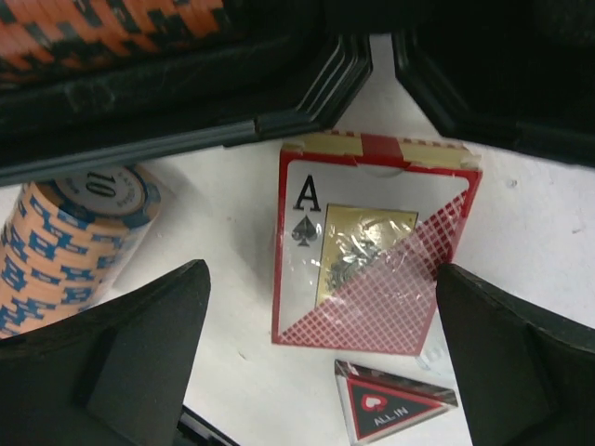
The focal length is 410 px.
The distance from the red-black triangle at [390, 407] to the card box at [366, 246] is 118 millimetres.
A straight line from the point at [140, 140] to the point at [374, 72] would be 76 millimetres long.
The depth of the card box at [366, 246] is 144 millimetres.
A string stretched from the point at [173, 211] to the point at [372, 124] would measure 86 millimetres.
Of the point at [372, 124] and the red-black triangle at [390, 407], the shallower in depth is the point at [372, 124].
Of the point at [188, 400] and the point at [83, 297], the lower depth value goes to the point at [83, 297].
